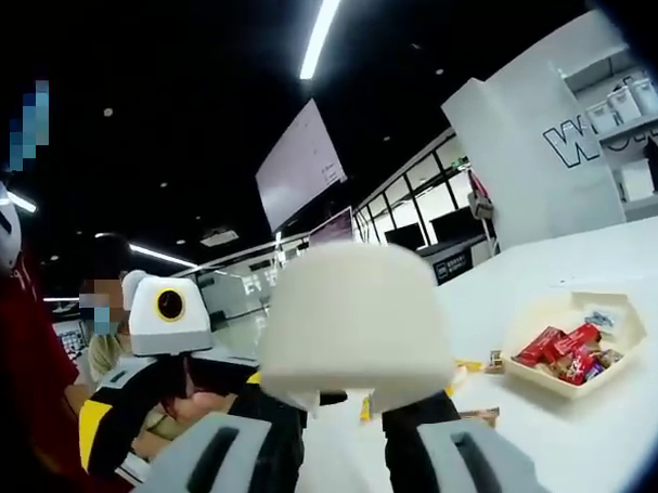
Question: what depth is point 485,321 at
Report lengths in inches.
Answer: about 13.6 inches

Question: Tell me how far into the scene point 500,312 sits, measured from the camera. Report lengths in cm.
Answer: about 34.6 centimetres

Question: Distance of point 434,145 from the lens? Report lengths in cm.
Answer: about 343.0 centimetres

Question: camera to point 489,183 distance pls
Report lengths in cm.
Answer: about 213.9 centimetres

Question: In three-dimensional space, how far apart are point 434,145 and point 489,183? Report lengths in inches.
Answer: about 64.8 inches

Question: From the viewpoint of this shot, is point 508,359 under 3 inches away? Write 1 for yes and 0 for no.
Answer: 0

